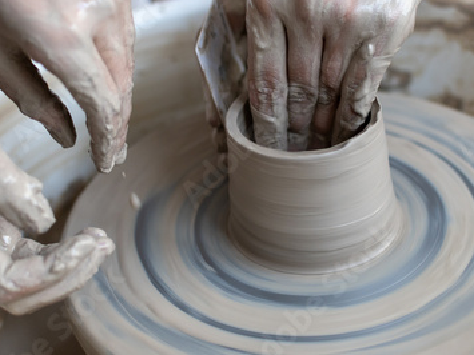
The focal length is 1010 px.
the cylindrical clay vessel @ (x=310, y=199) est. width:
90mm.
